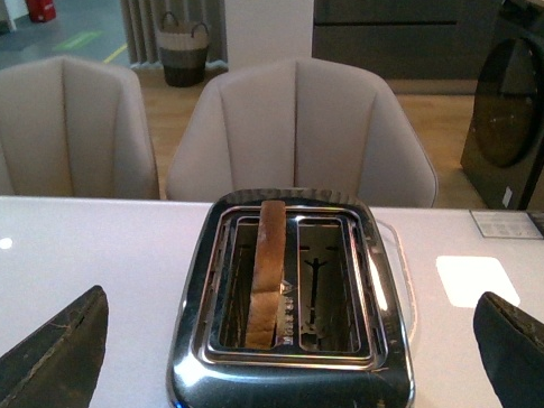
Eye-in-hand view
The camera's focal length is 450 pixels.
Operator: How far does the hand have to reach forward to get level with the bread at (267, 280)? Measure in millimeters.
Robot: Looks like 148 mm.
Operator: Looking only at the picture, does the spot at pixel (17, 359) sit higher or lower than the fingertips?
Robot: In the picture, the spot at pixel (17, 359) appears lower than the fingertips.
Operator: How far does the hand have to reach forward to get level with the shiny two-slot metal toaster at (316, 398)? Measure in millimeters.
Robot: Looks like 86 mm.
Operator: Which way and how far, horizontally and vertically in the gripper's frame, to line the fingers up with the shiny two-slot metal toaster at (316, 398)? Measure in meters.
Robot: Shift 0.028 m right and 0.150 m down.
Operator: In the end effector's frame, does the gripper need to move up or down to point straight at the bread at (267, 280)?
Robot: Move down.
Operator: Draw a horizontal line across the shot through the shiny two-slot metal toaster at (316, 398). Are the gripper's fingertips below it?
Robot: No.
